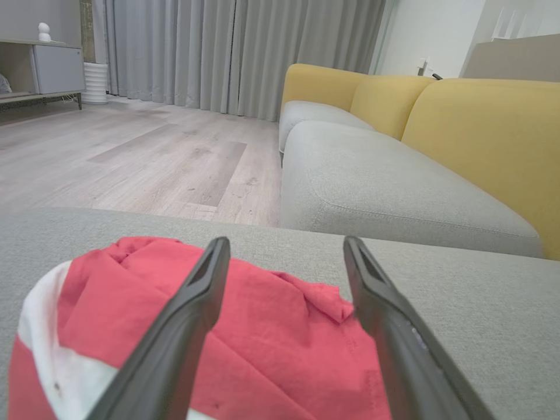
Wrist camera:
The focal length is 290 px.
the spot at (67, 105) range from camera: 255.8 centimeters.
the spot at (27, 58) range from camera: 186.5 centimeters.
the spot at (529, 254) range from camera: 59.4 centimeters.
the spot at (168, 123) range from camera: 248.3 centimeters.
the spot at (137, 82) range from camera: 334.4 centimeters.
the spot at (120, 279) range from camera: 14.2 centimeters.
